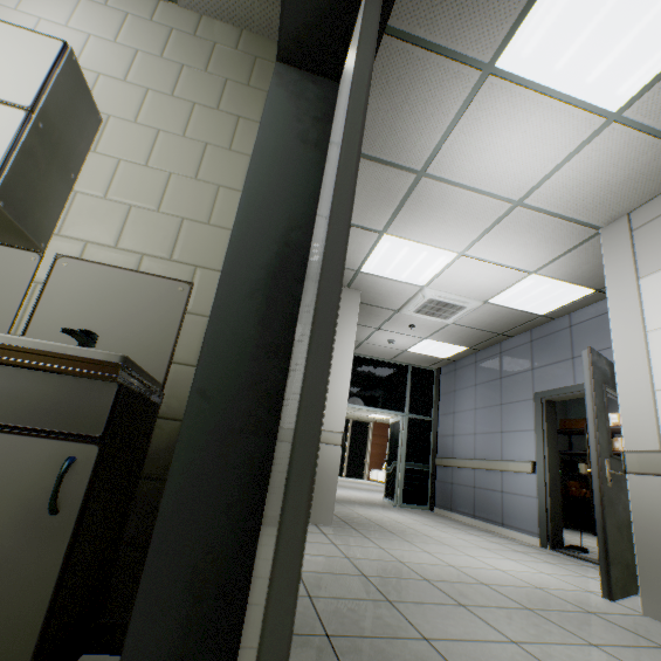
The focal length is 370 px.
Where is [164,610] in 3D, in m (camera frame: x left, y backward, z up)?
(0.36, -0.83, -0.62)

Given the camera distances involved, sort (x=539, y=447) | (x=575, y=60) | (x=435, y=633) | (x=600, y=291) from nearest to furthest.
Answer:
1. (x=435, y=633)
2. (x=575, y=60)
3. (x=600, y=291)
4. (x=539, y=447)

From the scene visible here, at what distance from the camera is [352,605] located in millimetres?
2134

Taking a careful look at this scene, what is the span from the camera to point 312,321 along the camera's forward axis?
73 centimetres

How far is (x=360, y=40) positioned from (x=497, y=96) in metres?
2.10

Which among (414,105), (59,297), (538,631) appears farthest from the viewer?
(414,105)

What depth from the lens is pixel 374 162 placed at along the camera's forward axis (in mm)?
3313

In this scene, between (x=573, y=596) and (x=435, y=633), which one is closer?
(x=435, y=633)

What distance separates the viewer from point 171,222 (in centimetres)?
196

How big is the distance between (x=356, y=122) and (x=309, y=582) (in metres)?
2.66

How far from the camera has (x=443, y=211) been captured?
12.4 feet

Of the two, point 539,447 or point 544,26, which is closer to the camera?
point 544,26

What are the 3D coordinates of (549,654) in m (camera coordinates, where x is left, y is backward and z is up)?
(-1.09, -1.79, -1.61)

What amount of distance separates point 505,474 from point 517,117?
17.9 ft

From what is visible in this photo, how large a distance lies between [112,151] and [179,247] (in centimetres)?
63

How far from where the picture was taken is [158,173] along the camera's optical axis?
2.02 metres

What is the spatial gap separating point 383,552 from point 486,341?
15.5ft

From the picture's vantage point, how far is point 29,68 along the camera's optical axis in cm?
158

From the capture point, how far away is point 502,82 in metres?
2.48

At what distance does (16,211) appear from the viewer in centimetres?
155

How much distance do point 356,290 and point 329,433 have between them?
2.17 m

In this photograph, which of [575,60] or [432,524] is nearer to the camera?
[575,60]

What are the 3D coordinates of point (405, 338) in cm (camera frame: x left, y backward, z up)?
(-154, -756, -17)
